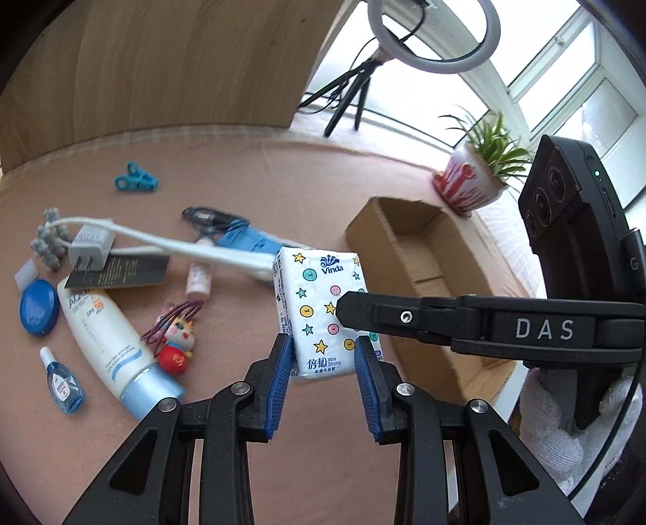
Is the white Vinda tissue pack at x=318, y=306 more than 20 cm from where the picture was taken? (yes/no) No.
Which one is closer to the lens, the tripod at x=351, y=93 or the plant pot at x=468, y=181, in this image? The tripod.
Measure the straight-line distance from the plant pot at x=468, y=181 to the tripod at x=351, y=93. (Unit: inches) 12.5 in.
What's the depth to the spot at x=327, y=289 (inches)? 5.3 in.
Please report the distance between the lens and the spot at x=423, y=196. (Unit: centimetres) 48.7 cm.
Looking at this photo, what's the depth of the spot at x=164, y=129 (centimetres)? 26.6 cm.
